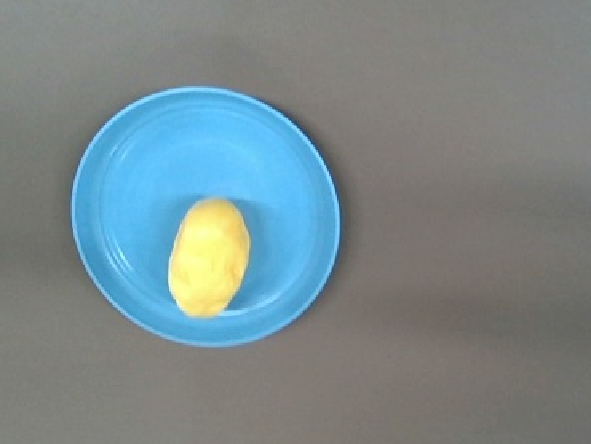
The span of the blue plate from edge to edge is 20.0 centimetres.
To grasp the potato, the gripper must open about 5.4 centimetres.
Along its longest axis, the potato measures 8.8 centimetres.
